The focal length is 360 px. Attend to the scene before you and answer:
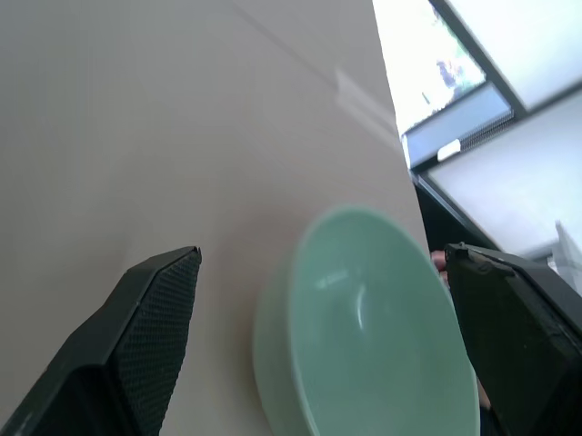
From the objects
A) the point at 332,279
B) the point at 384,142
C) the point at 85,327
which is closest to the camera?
the point at 85,327

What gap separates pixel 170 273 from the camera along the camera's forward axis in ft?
0.264

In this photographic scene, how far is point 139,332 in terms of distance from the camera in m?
0.065

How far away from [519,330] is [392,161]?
400mm

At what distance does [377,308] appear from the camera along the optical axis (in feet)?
0.760

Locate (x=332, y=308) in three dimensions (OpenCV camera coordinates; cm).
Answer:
(2.8, 5.5, 21.6)

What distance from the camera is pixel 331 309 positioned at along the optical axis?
21.5 cm

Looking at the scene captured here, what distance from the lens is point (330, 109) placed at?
1.245 ft

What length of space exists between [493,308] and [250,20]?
33.7 cm

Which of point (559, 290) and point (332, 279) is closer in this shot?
point (559, 290)

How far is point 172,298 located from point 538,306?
0.074 meters

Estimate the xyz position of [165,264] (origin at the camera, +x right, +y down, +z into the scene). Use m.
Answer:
(-0.027, 0.011, 0.080)

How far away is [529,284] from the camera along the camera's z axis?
0.228ft

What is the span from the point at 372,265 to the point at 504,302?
15.8cm

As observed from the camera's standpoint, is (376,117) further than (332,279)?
Yes

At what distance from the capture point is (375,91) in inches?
19.71

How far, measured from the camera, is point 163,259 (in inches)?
3.36
